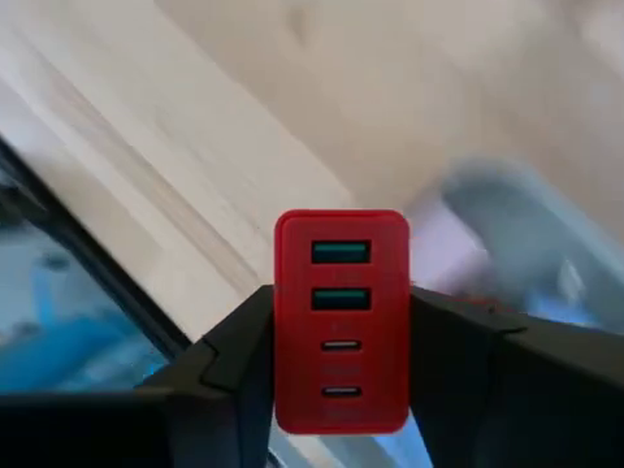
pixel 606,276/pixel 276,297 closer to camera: Pixel 276,297
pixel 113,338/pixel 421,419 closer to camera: Pixel 421,419
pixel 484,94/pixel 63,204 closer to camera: Pixel 484,94
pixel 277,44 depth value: 27.2 cm
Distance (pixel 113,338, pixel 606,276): 37.9 cm
